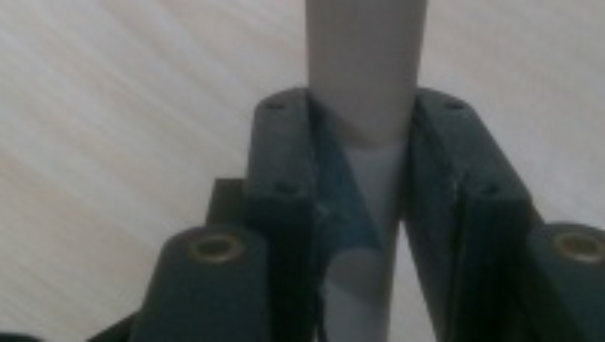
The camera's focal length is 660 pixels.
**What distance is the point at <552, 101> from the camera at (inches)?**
7.7 inches

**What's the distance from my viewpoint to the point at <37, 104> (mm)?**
191 millimeters

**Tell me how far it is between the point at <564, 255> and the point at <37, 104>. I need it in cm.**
16.3 centimeters

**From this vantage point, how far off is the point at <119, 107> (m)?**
0.192 meters

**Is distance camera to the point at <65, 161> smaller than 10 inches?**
yes

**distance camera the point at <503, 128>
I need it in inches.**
7.6 inches

